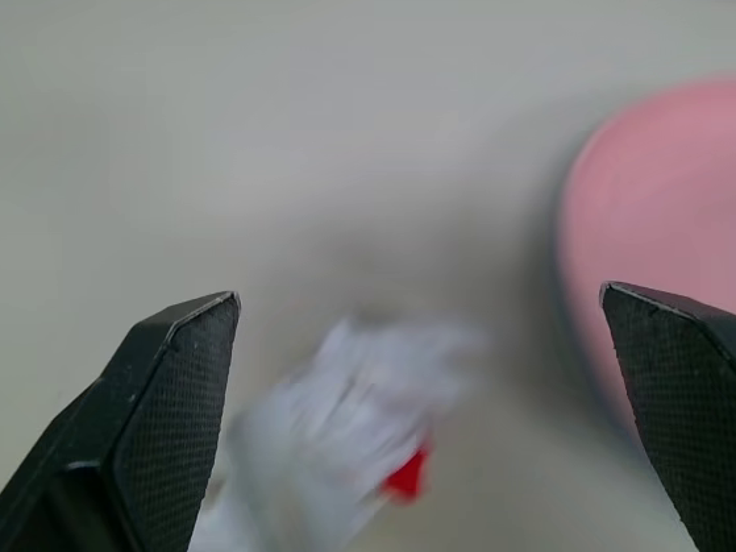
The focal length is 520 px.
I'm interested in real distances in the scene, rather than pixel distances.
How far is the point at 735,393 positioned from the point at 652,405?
0.019 meters

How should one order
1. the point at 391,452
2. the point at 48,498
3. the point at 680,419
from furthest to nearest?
1. the point at 391,452
2. the point at 680,419
3. the point at 48,498

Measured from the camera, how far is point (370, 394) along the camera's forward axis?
149 millimetres

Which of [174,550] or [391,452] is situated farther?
[391,452]

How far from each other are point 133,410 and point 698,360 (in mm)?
75

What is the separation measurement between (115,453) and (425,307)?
0.127 m

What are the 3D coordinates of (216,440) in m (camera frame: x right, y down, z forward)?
(-0.026, 0.028, 0.088)

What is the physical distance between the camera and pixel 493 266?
18.7 cm

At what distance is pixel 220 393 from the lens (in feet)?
0.297

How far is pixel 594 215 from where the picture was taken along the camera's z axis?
7.05 inches

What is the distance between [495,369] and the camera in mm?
154

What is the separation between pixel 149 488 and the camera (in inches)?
2.49

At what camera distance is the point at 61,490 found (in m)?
0.054

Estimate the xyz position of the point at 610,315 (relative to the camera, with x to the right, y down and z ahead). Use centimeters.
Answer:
(4.6, 0.7, 9.8)

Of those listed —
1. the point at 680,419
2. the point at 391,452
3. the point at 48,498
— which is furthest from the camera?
the point at 391,452

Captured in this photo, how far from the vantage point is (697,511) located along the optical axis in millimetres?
72

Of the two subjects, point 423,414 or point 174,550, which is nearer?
point 174,550

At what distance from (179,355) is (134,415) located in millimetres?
13

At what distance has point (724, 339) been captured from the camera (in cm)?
6.9

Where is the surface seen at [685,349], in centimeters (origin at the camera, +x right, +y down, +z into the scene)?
(4.6, 1.1, 7.4)

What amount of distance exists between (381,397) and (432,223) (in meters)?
0.080

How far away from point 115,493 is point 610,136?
0.198m
